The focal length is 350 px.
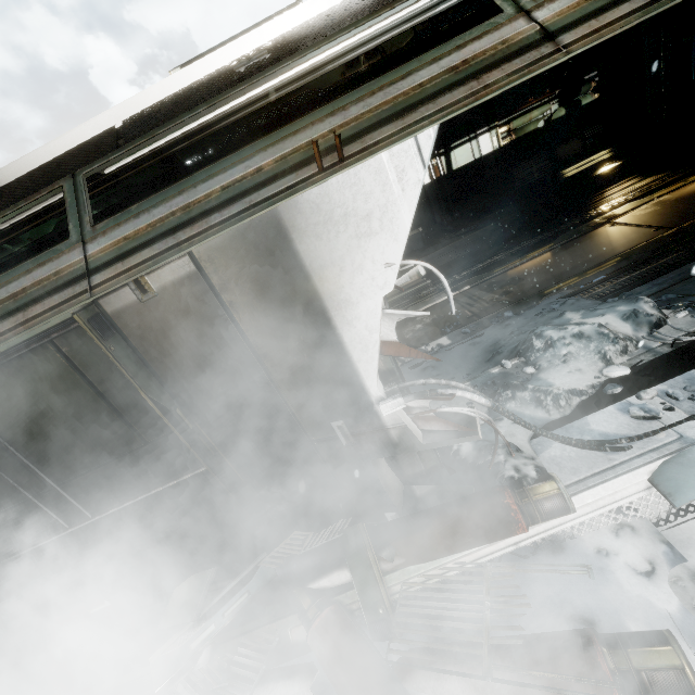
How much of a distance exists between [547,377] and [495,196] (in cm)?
866

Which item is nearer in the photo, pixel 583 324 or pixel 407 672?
pixel 407 672

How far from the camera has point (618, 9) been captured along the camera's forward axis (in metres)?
2.26

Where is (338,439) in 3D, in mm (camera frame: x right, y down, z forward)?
(-70, 697, 2639)

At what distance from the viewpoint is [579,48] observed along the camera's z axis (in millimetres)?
2238

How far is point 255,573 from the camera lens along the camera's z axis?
2996 mm

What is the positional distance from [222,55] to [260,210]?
3.33 m

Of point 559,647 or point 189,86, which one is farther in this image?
point 189,86

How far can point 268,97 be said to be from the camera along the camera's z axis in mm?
3441

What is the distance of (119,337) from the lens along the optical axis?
258 centimetres

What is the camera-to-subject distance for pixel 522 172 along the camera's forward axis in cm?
1027

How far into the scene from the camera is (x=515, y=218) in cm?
888

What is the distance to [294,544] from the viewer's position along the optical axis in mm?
3334

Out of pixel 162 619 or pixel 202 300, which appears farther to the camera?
pixel 162 619

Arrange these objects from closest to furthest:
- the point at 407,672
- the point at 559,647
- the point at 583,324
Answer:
the point at 559,647 < the point at 407,672 < the point at 583,324

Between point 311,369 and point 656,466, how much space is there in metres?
2.66

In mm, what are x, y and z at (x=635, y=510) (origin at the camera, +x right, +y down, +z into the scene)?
(2139, 1213, 2578)

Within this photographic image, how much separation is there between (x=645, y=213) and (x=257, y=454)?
8517 millimetres

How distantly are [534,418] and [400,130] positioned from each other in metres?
2.76

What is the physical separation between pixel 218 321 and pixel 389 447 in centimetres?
157

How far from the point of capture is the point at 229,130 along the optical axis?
20.1 feet

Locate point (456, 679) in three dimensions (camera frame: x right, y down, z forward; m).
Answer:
(0.65, 1.97, 2.07)

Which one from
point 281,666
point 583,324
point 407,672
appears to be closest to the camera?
point 407,672
